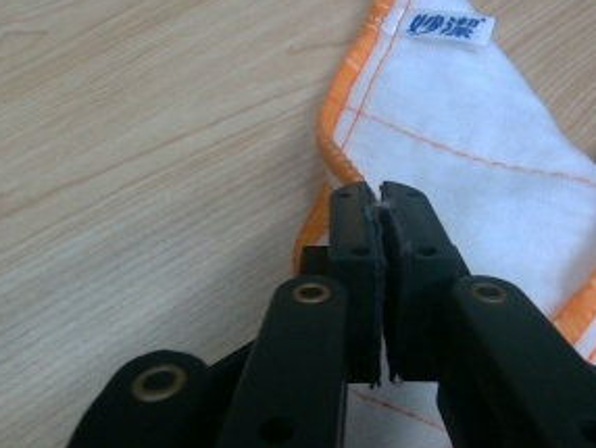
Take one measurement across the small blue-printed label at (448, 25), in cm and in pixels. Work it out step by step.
Actual size ~ 2.6 cm
Edge pixels: (410, 20), (490, 31)
Apparent size = sqrt((490 - 410)**2 + (31 - 20)**2) = 81 px
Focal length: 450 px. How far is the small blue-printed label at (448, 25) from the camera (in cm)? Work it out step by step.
Depth = focal length * actual size / apparent size = 450 * 2.6 / 81 = 14.4 cm
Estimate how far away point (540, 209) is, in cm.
11.4
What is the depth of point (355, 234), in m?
0.085
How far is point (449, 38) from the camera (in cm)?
14.6
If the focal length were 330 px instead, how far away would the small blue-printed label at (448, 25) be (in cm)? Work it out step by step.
Depth = focal length * actual size / apparent size = 330 * 2.6 / 81 = 10.6 cm
